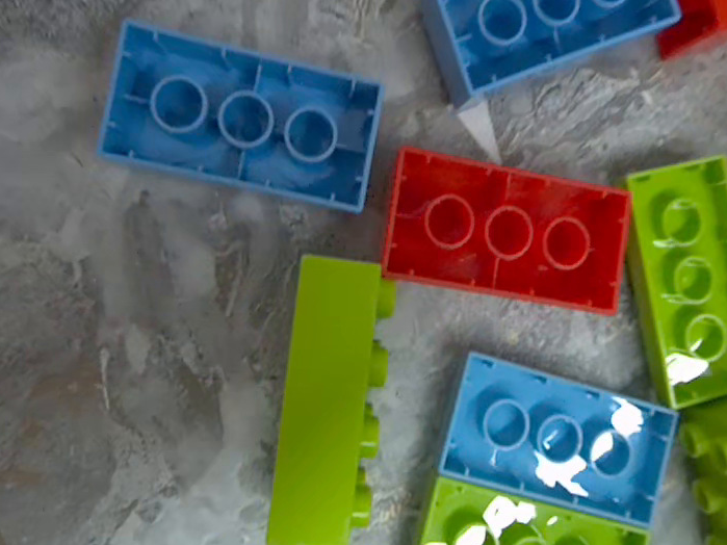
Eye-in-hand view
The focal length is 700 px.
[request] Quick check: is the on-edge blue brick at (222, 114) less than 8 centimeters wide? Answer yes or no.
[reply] yes
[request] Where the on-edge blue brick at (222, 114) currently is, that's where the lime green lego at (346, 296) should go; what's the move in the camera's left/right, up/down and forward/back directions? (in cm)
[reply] left: 3.1 centimeters / up: 4.1 centimeters / forward: 0.5 centimeters
